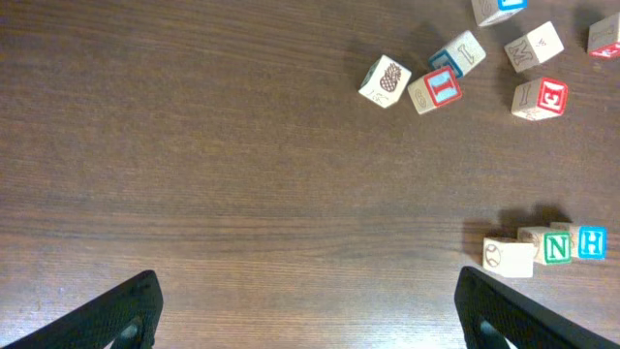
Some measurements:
> Give your best guess for how wide the pale block at (388, 76) is. Use cm.
roughly 3.5 cm
> The pale block at (388, 76) — depth? Use cm.
roughly 27.2 cm
